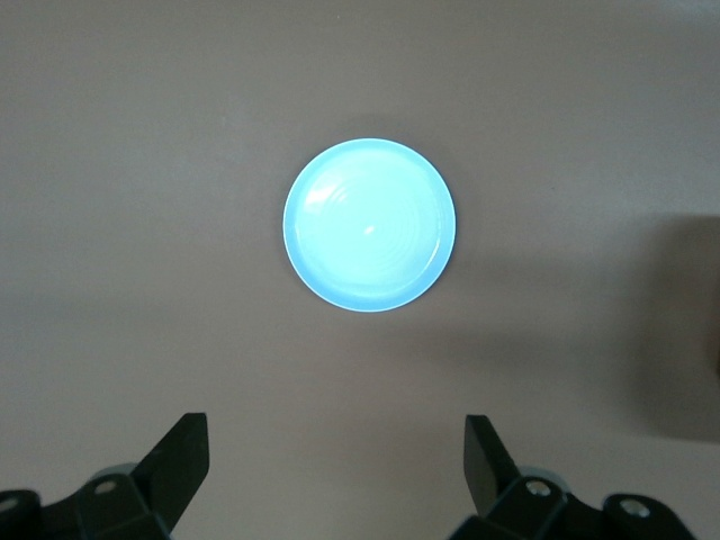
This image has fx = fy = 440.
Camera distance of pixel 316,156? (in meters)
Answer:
Approx. 0.462m
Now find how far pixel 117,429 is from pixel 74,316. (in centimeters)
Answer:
Approx. 14.7cm
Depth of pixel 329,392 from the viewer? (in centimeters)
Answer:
Approx. 51.3cm
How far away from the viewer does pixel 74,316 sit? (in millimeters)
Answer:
Approx. 516mm
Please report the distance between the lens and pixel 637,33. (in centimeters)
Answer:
Approx. 45.0cm
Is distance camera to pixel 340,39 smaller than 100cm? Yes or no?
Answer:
Yes
